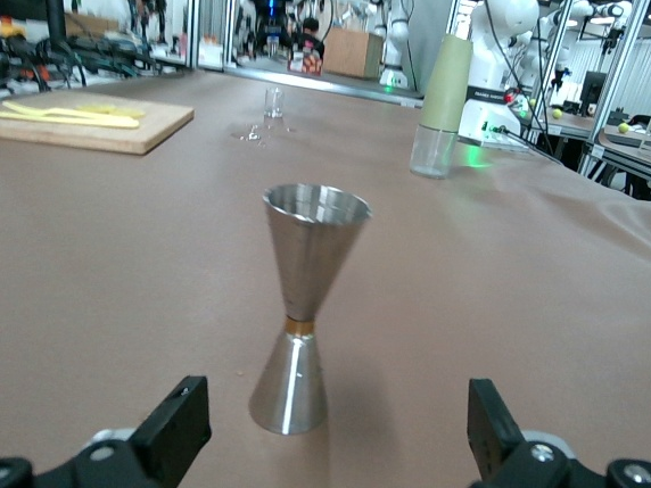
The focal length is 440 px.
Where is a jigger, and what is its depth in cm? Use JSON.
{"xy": [294, 388], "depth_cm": 22.5}
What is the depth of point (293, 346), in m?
0.225
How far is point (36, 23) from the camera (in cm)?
127.3
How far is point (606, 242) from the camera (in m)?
0.596
